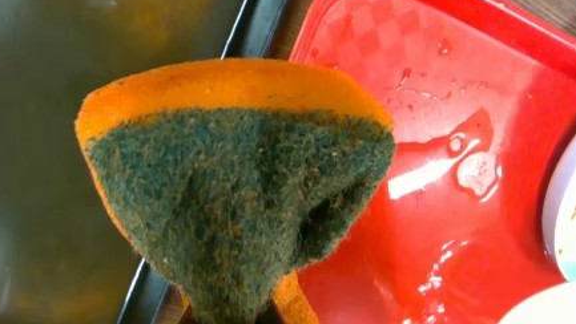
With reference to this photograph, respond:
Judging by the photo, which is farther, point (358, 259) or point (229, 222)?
point (358, 259)

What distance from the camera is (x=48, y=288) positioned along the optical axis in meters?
0.21

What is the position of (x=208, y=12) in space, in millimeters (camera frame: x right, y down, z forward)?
(-38, -70, 199)

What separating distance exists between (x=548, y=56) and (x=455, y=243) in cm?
12.7

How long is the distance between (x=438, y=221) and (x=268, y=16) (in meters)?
0.18

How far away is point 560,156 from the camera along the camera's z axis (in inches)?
12.09

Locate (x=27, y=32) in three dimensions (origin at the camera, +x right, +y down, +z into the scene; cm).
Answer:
(-11.3, -5.7, 17.5)

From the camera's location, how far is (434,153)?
0.891ft

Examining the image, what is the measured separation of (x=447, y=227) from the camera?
0.29 meters

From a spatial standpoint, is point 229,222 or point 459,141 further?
point 459,141

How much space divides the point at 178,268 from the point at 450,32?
0.23 m

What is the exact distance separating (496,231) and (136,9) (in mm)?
267

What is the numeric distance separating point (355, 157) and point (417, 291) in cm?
25.1

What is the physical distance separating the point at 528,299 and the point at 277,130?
33.8 cm

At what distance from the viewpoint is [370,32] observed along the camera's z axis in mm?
232

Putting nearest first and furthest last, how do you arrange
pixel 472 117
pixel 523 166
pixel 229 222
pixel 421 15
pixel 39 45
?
pixel 229 222 → pixel 39 45 → pixel 421 15 → pixel 472 117 → pixel 523 166

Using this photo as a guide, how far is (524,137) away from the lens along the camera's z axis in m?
0.29

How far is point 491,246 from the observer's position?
312mm

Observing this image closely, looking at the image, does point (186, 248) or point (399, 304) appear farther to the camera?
point (399, 304)

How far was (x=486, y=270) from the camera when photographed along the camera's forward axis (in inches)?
12.49

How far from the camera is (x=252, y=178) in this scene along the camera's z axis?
0.243 feet

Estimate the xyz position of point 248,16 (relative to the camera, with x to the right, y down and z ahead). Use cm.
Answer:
(-1.9, -6.8, 20.0)

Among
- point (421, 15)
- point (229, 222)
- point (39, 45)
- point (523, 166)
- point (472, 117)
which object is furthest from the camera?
point (523, 166)
